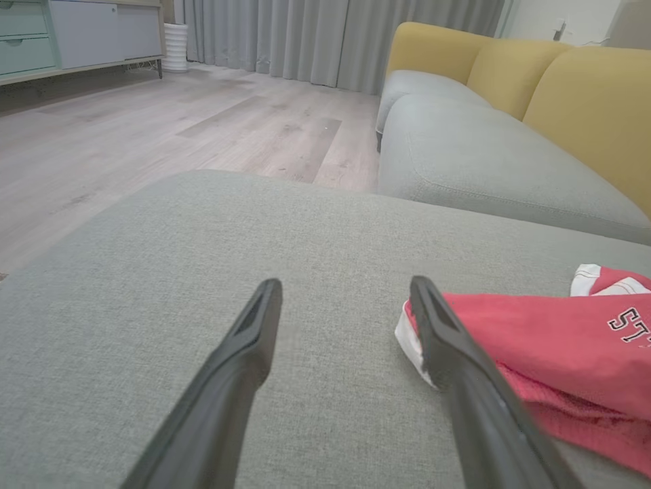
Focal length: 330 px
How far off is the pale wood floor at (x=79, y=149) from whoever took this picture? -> 138 cm
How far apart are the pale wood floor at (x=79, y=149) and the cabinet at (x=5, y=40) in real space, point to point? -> 73 cm
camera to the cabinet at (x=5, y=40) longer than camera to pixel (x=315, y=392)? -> Yes
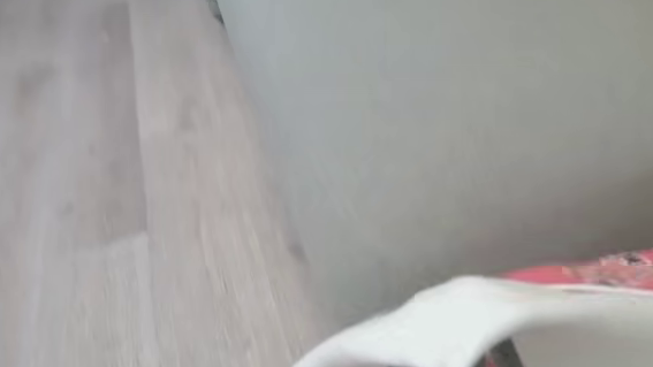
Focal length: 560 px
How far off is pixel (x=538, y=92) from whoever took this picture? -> 57 cm
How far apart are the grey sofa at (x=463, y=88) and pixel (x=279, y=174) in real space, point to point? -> 28 cm
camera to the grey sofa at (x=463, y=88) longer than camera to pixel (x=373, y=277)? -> Yes
